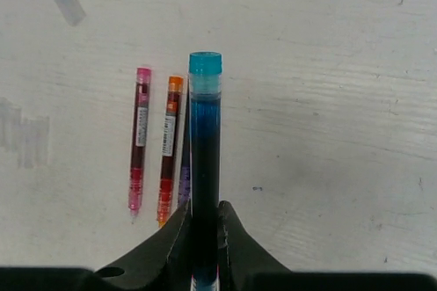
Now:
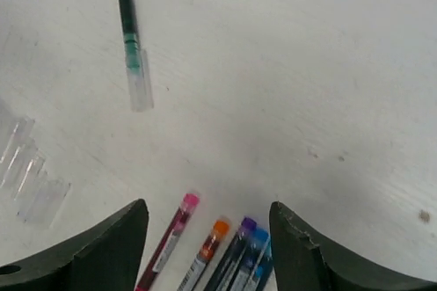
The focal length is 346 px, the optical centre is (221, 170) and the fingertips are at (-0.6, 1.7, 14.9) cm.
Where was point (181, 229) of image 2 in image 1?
[146, 100]
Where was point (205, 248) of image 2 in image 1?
[169, 103]
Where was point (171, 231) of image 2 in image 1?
[138, 105]
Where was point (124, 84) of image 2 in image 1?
[56, 9]
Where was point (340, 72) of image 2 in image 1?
out of view
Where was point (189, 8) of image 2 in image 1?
out of view
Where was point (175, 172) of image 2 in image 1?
[124, 59]
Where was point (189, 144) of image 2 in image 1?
[125, 30]
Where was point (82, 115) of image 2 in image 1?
[34, 54]
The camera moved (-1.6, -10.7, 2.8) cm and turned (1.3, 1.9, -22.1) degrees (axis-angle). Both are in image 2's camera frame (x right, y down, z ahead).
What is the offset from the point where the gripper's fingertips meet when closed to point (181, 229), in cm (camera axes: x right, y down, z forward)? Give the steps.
In image 1: (146, 100)
Lens distortion: small
Corrected for the turn = (146, 100) rotated by (-1.3, -1.9, 22.1) degrees = (165, 82)
Parallax in y = 82 - 229 = -147 px
Pixels from centre = 82 - 170 = -88 px
Depth = (focal length * move down - pixels from centre * move ahead) / parallax = (346 * (-10.7) - (-88) * 2.8) / (-147) = (-3702.2 - (-246.4)) / (-147) = -3455.8 / (-147) = 23.5 cm
Right of the camera = (x - centre x) * depth / focal length = (181 - 221) * 23.5 / 346 = -2.7 cm
Down from the camera = (y - centre y) * depth / focal length = (229 - 170) * 23.5 / 346 = 4.0 cm
From the fingertips = (right, down, depth) - fingertips = (-2.7, 4.0, 23.5) - (-0.6, 1.7, 14.9) = (-2.1, 2.3, 8.6) cm
Would the fingertips close on that exact spot? no
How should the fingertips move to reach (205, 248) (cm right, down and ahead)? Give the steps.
In image 1: (169, 103)
Lens distortion: small
Corrected for the turn = (169, 103) rotated by (-1.3, -1.9, 22.1) degrees = (185, 94)
Parallax in y = 94 - 248 = -154 px
Pixels from centre = 94 - 170 = -76 px
Depth = (focal length * move down - pixels from centre * move ahead) / parallax = (346 * (-10.7) - (-76) * 2.8) / (-154) = (-3702.2 - (-212.8)) / (-154) = -3489.4 / (-154) = 22.7 cm
Right of the camera = (x - centre x) * depth / focal length = (205 - 221) * 22.7 / 346 = -1.0 cm
Down from the camera = (y - centre y) * depth / focal length = (248 - 170) * 22.7 / 346 = 5.1 cm
From the fingertips = (right, down, depth) - fingertips = (-1.0, 5.1, 22.7) - (-0.6, 1.7, 14.9) = (-0.4, 3.4, 7.8) cm
Would the fingertips close on that exact spot? no
